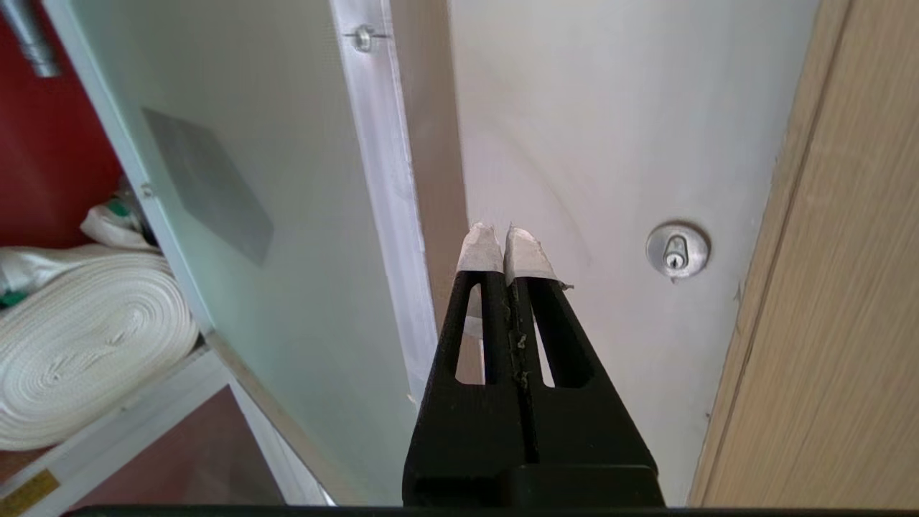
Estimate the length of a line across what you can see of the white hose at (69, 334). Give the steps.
Physical size ≈ 18.7 cm
Edges: (40, 289), (114, 403)
Size in the image = √((114 − 40)² + (403 − 289)²) = 136 px
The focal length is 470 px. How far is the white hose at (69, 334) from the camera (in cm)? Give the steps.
Distance = focal length × physical size ÷ size in the image = 470 × 18.7 ÷ 136 = 64.6 cm
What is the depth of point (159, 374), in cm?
69.2
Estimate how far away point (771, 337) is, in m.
0.18
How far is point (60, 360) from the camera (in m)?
0.59
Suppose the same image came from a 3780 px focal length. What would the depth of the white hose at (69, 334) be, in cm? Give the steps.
Distance = focal length × physical size ÷ size in the image = 3780 × 18.7 ÷ 136 = 519.8 cm
